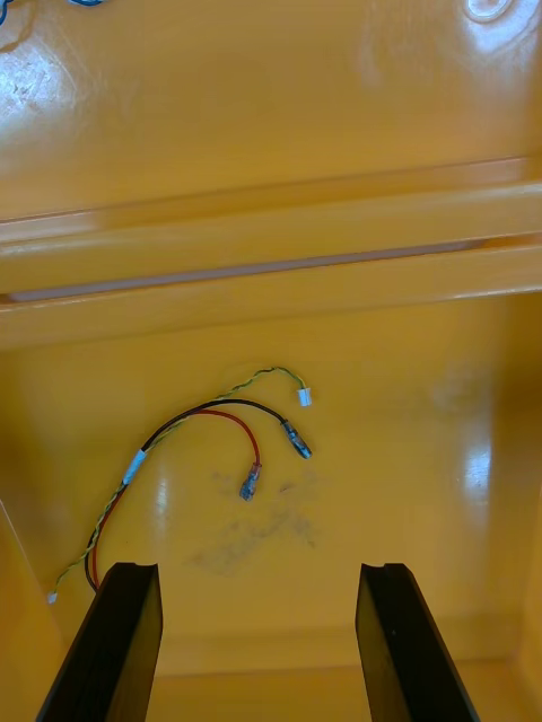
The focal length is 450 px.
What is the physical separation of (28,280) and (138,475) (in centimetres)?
13.5

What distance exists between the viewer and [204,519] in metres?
0.249

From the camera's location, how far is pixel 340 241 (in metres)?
0.127

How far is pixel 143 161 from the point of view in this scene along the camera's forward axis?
17.8 centimetres

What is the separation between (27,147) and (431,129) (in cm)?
16.0

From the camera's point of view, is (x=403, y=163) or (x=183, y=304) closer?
(x=183, y=304)

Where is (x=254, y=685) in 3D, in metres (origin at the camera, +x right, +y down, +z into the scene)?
(-0.005, 0.218, 0.296)

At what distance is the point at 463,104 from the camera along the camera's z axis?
0.169 meters

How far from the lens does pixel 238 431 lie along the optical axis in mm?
226

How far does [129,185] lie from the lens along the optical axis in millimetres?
182

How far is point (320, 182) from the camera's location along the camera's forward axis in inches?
7.05

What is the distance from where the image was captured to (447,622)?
279mm

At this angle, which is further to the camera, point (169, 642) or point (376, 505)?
point (169, 642)

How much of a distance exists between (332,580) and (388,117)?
0.245 m

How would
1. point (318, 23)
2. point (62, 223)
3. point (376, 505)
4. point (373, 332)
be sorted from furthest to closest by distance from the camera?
point (376, 505)
point (373, 332)
point (62, 223)
point (318, 23)

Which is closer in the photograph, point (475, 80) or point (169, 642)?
point (475, 80)

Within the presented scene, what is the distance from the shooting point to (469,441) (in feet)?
0.746

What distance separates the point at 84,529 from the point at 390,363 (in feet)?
0.636

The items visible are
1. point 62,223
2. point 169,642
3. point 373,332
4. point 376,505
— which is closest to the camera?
point 62,223

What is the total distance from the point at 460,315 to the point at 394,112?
0.297ft

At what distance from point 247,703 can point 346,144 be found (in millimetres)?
331

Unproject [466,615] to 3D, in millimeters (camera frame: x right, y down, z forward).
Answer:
(129, 160, 276)

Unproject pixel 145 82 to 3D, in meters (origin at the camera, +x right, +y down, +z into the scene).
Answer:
(-0.044, -0.105, 0.167)
